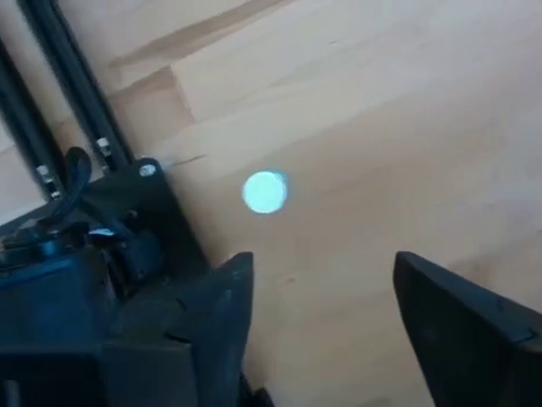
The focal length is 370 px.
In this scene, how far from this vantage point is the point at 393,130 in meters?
0.278

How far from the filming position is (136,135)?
300 millimetres

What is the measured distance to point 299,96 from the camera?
0.281 metres

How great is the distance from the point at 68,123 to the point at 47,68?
0.144 ft

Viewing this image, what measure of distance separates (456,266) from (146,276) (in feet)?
0.794

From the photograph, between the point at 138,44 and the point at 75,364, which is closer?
the point at 75,364

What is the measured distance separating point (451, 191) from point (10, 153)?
36.1 centimetres

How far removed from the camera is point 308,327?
1.027 feet

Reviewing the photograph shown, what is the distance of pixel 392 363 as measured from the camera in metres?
0.311

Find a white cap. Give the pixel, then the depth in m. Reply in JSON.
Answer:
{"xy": [264, 193], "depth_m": 0.236}

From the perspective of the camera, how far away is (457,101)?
26.9 centimetres

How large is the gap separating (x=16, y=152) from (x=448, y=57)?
35.2 cm

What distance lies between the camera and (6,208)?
319 millimetres

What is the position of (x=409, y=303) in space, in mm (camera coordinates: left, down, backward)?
(-33, 24, -85)

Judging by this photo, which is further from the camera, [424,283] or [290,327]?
[290,327]

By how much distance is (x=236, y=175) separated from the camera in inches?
11.70

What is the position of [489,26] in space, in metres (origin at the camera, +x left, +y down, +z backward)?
(-0.159, -0.129, -0.258)
